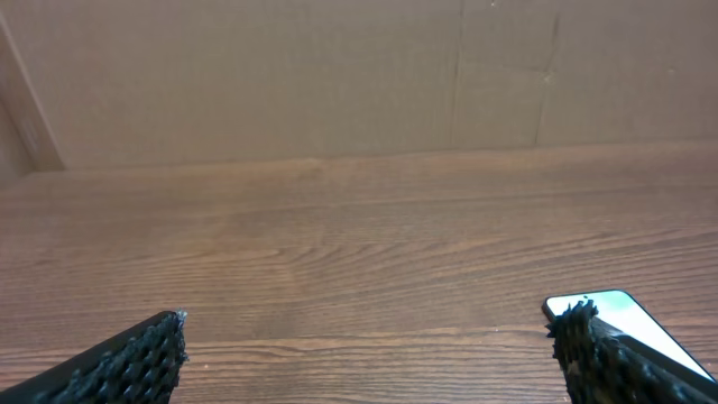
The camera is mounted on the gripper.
The arm's lateral step to align the jaws with the phone at column 622, row 312 is 21.3cm right.
